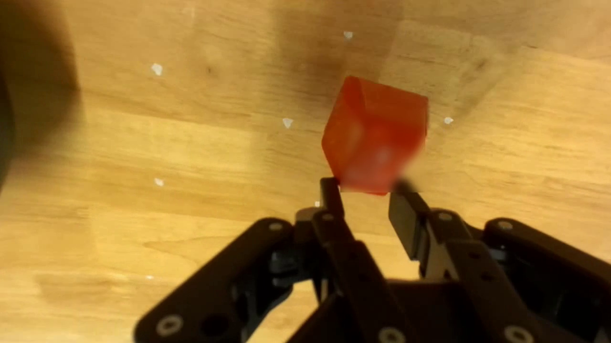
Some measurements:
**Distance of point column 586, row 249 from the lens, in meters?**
0.310 m

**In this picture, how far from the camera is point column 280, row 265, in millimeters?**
116 mm

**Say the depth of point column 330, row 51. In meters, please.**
0.183 m

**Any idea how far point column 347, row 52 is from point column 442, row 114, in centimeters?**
7.3 cm

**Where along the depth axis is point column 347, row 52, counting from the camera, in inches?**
7.2 in

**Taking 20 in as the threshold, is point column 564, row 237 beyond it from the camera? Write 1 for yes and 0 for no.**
0

